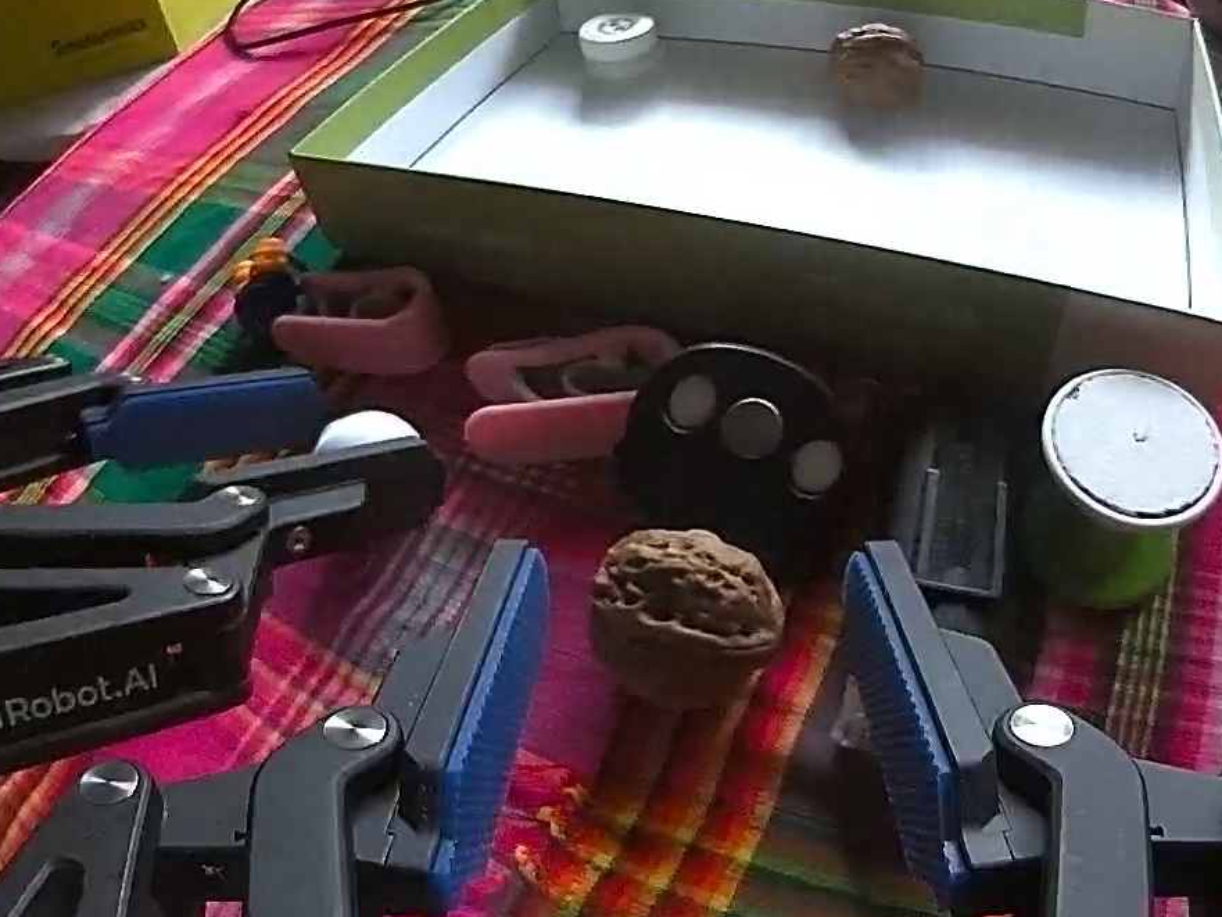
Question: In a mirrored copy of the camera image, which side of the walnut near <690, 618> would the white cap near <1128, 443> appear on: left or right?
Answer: left

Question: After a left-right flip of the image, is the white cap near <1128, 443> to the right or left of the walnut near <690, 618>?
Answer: left

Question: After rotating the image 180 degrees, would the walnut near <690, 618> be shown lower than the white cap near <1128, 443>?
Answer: no

